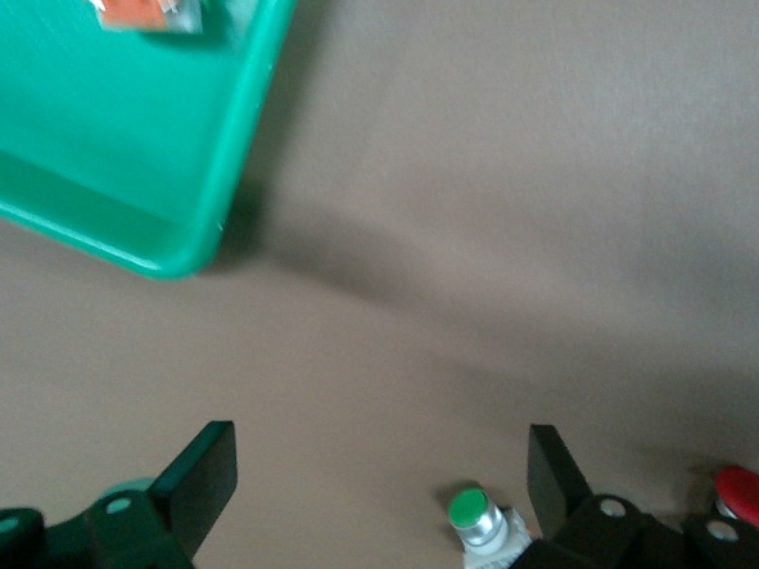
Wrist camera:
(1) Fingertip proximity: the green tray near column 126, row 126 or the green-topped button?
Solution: The green-topped button.
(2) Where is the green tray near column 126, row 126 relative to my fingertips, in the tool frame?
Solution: Left by 12.3 cm, up by 12.1 cm, forward by 7.5 cm.
